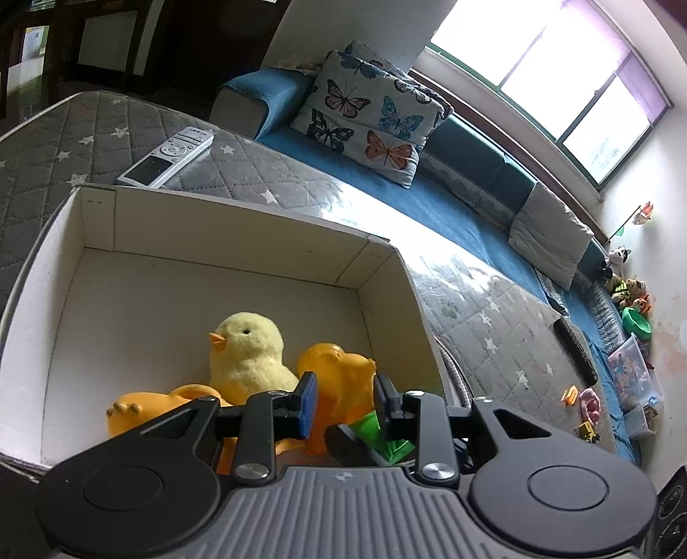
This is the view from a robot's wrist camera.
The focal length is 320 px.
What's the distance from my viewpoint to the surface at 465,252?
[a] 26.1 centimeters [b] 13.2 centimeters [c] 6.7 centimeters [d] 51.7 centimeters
d
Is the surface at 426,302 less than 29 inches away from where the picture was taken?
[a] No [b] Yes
b
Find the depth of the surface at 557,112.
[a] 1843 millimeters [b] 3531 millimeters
a
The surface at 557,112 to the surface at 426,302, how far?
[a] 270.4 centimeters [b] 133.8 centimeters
a
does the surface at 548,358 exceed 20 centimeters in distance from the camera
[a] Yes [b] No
a
